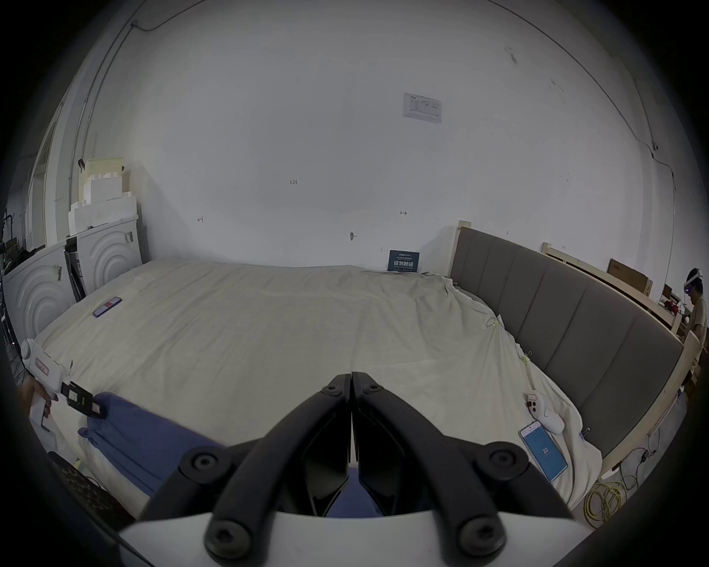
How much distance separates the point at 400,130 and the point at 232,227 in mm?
1117

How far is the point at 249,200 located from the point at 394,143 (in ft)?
2.87

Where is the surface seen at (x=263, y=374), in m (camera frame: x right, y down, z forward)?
(-0.209, 0.205, 0.420)

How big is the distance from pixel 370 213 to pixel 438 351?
2.713 ft

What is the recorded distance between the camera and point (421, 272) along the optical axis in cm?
123.7

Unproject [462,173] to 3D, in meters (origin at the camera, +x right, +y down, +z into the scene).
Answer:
(0.626, -0.645, 1.011)

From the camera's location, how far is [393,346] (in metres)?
0.55

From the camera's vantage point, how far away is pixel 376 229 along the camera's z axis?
114.1cm

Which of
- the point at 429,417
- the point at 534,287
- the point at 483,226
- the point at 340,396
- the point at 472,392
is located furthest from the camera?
the point at 483,226

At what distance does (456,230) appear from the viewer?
110.7cm

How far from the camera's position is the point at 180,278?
82.4 centimetres

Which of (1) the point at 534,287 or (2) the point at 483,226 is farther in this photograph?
(2) the point at 483,226

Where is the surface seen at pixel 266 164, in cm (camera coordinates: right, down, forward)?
(-49.5, -66.6, 98.0)

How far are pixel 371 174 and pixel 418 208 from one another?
0.32 m

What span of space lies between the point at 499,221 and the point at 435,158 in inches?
22.81

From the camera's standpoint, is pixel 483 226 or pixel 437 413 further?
pixel 483 226

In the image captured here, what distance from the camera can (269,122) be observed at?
881 mm

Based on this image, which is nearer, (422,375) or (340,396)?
(340,396)

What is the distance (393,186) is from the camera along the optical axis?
1.05 m

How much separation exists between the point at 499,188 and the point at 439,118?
0.57m

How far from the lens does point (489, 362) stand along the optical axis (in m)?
0.47

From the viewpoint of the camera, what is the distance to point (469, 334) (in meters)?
0.59

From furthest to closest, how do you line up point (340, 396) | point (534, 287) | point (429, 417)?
point (534, 287), point (429, 417), point (340, 396)
